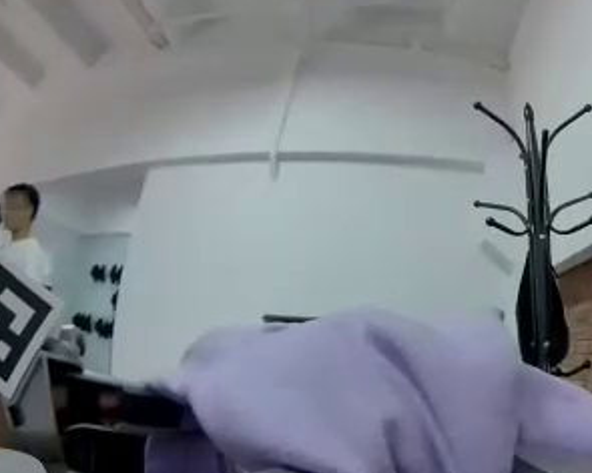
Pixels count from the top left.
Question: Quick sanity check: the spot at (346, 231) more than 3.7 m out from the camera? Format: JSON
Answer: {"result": false}

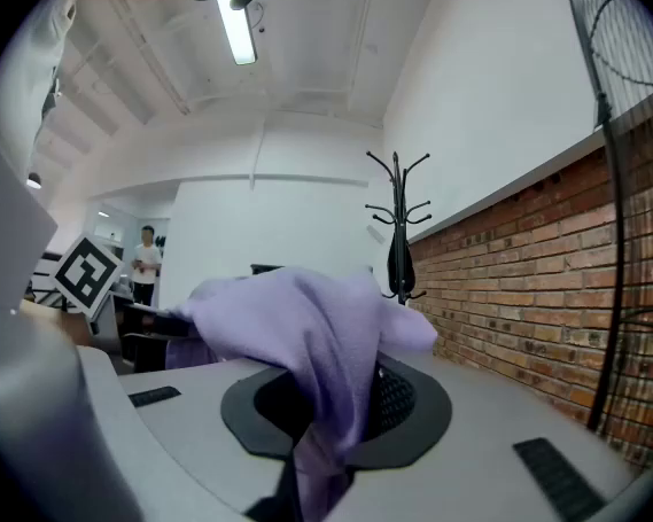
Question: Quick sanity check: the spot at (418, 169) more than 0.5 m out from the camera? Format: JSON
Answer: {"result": true}

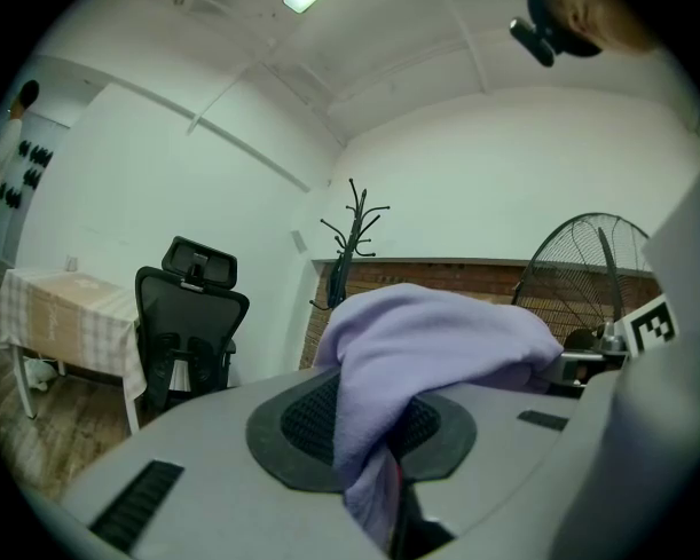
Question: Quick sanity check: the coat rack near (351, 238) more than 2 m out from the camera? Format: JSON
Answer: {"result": false}

